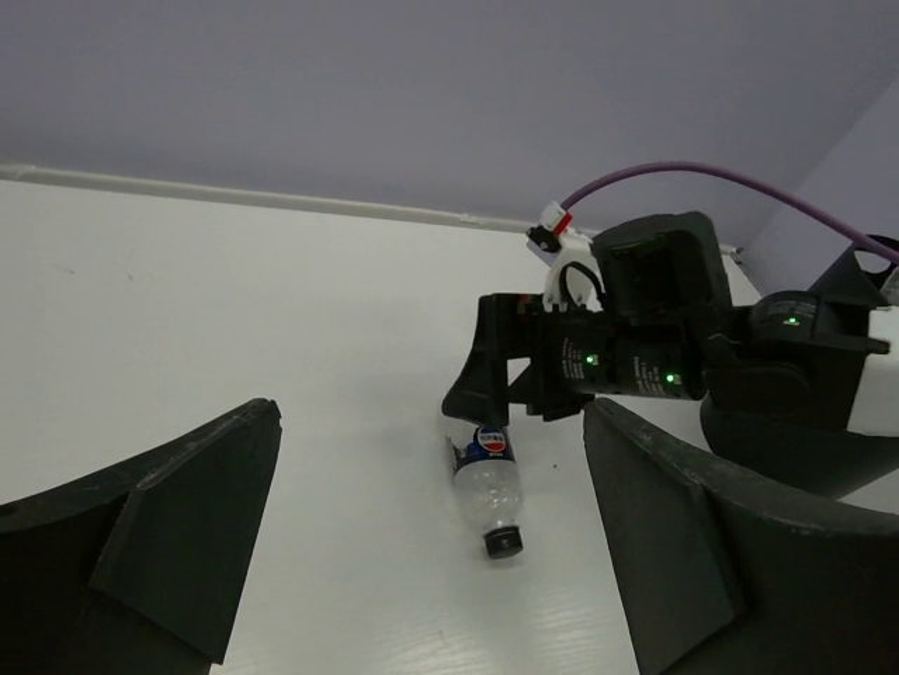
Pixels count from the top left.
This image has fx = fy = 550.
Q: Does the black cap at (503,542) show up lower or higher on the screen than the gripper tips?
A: Lower
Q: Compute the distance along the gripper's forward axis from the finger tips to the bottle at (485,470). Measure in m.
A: About 0.123 m
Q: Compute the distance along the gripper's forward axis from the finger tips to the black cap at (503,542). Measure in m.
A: About 0.073 m
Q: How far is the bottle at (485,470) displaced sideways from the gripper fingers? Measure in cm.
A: Right by 3.2 cm
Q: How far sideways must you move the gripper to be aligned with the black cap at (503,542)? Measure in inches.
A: Right by 1.8 in
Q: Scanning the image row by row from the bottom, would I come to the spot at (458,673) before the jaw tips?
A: Yes
